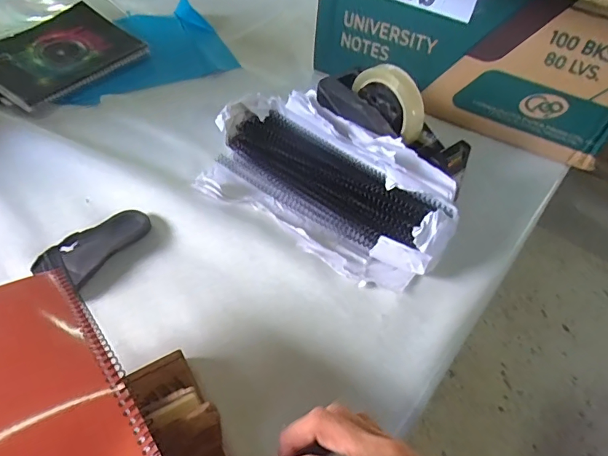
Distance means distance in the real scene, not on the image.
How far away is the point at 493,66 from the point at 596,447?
1106 millimetres

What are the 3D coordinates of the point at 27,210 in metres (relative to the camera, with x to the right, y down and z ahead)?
(-0.314, -0.020, 0.513)

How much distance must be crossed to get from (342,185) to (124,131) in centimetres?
31.0

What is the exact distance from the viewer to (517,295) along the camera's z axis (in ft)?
4.703

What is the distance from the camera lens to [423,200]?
0.499m

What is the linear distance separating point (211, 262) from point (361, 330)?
6.80 inches

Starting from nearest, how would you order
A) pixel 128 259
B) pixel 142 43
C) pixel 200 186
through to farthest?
pixel 128 259 < pixel 200 186 < pixel 142 43

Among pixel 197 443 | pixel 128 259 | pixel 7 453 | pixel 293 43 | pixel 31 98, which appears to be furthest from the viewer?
pixel 293 43

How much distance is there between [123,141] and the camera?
0.599 metres

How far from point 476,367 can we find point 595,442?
1.096 ft

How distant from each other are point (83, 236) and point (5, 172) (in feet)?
0.537

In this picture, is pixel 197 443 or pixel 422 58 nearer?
pixel 197 443

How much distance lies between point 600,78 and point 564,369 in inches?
41.91

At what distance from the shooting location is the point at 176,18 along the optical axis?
780 millimetres

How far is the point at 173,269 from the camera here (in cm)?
47.7

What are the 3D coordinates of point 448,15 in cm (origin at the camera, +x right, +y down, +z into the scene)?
(18.3, -27.0, 57.8)

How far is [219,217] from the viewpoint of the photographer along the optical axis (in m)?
0.518

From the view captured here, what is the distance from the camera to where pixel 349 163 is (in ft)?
1.780

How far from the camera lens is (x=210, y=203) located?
53.0 cm

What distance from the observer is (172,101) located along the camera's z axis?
66.9 centimetres

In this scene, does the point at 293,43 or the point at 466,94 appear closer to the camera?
the point at 466,94

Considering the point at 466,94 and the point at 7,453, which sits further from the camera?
the point at 466,94

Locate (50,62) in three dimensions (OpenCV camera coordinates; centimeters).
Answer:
(-37.0, -24.1, 65.9)
